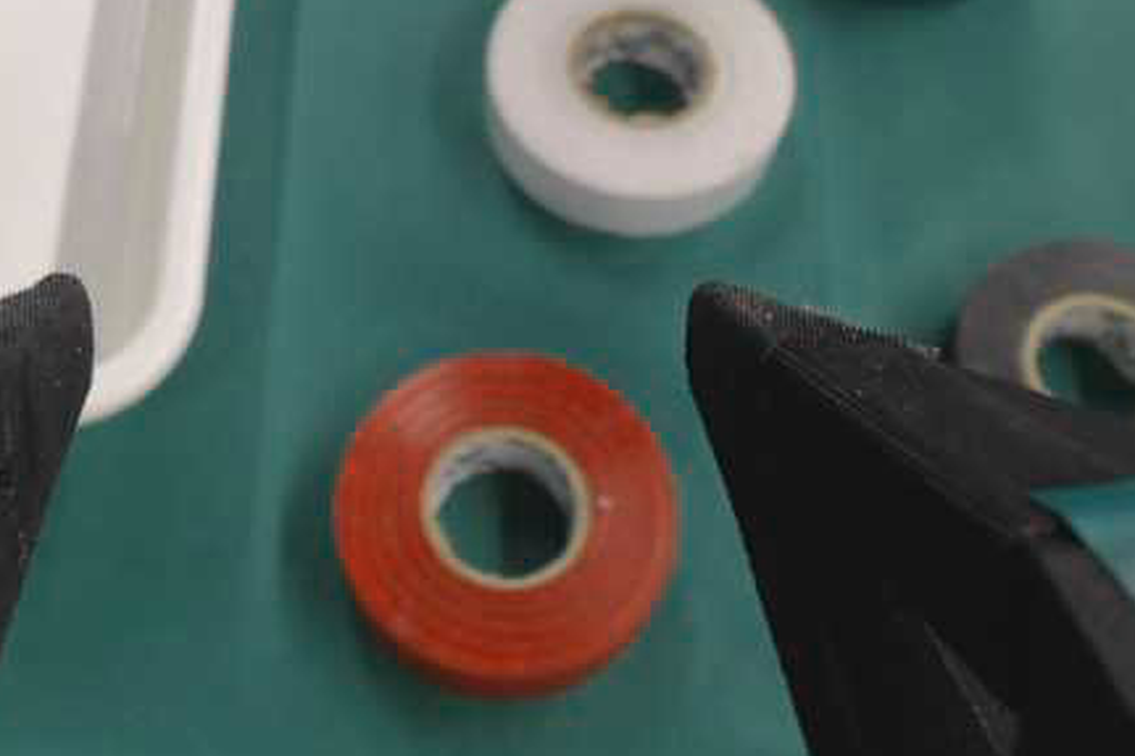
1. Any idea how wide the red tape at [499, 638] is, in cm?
That'd be about 7.3 cm.
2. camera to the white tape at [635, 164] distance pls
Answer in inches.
Roughly 15.8 in from the viewpoint.
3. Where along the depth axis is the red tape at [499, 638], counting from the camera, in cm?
Somewhere near 34.5 cm.
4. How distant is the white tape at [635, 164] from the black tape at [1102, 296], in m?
Approximately 0.112 m.
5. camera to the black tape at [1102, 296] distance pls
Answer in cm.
Its depth is about 38.8 cm.
